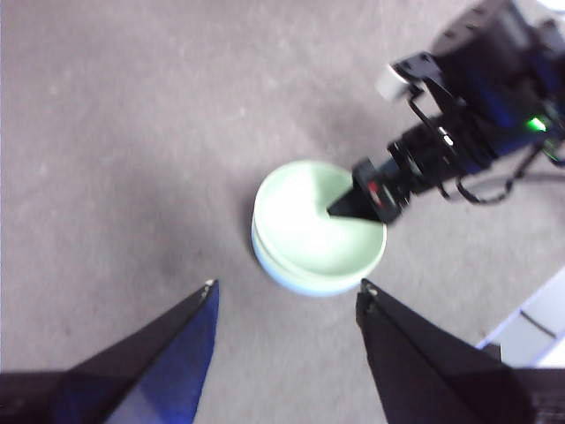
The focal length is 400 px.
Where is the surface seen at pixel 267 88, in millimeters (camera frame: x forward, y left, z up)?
(592, 31, 183)

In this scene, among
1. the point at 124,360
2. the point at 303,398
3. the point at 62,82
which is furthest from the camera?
the point at 62,82

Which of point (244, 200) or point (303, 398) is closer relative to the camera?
point (303, 398)

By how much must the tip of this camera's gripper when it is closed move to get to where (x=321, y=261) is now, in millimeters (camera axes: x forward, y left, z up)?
(303, -36, -27)

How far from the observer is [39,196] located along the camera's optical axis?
456 mm

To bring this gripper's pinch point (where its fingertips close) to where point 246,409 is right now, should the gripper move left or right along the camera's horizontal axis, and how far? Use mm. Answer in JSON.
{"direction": "left", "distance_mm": 40}

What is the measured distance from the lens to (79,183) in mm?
471

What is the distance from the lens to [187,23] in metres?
0.632

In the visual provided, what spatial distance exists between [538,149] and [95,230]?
0.446 m

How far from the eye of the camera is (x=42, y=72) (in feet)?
1.775

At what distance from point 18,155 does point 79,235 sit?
134 mm

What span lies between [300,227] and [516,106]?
24.0 cm

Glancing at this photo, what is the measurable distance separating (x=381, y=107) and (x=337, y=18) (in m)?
0.206

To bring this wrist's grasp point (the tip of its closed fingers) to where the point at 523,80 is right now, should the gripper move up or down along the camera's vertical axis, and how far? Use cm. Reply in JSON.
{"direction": "up", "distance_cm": 12.4}

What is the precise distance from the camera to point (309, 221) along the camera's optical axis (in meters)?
0.462

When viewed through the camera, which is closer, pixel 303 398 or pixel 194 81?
pixel 303 398

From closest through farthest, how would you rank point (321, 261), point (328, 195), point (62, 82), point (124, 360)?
point (124, 360)
point (321, 261)
point (328, 195)
point (62, 82)

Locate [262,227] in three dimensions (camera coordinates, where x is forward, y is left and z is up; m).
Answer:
(0.417, 0.027, -0.016)

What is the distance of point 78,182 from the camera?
0.472 m

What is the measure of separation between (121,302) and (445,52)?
0.376m

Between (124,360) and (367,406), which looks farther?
(367,406)

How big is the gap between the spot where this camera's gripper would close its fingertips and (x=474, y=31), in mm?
258

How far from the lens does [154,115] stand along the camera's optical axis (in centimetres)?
53.6

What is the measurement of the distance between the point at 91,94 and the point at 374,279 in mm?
438

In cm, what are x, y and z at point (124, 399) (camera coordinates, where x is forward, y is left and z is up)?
(7.1, 2.9, -3.3)

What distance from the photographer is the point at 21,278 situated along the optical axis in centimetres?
41.0

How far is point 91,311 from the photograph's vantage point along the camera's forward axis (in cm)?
40.5
